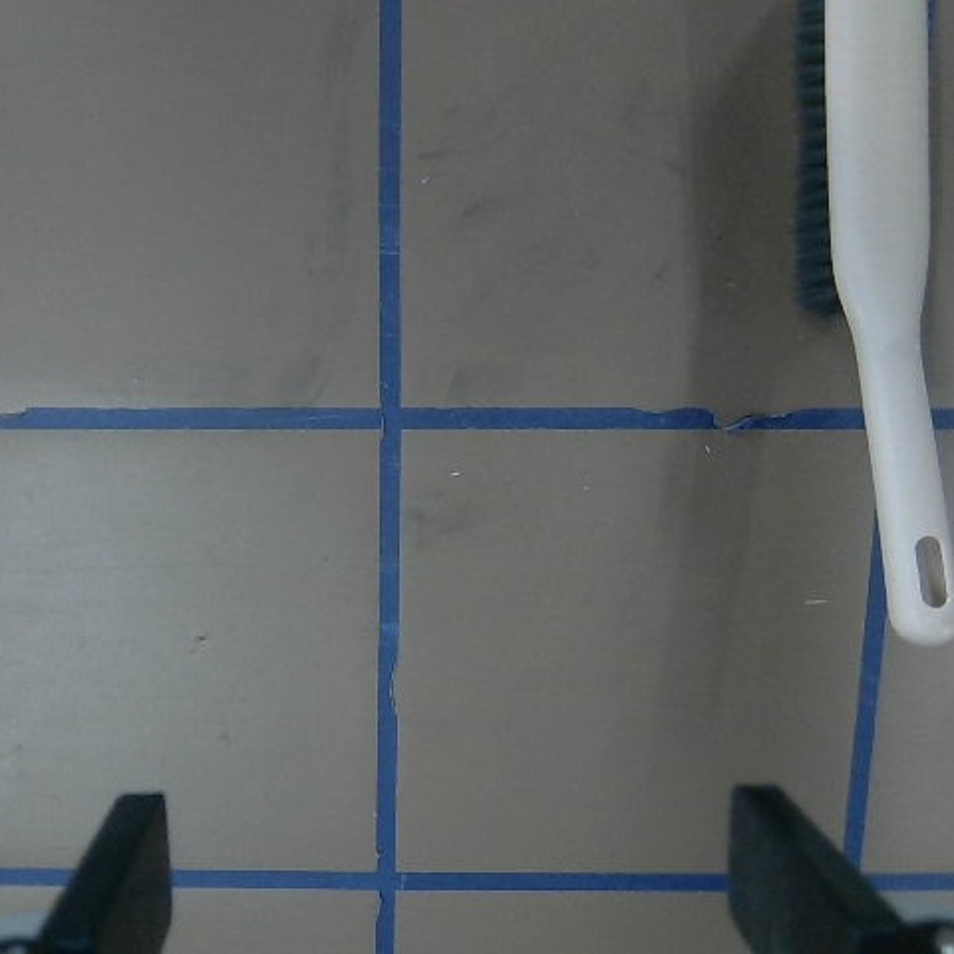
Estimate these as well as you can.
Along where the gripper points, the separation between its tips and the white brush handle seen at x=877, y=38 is 0.218 meters.
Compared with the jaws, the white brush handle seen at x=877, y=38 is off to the right.
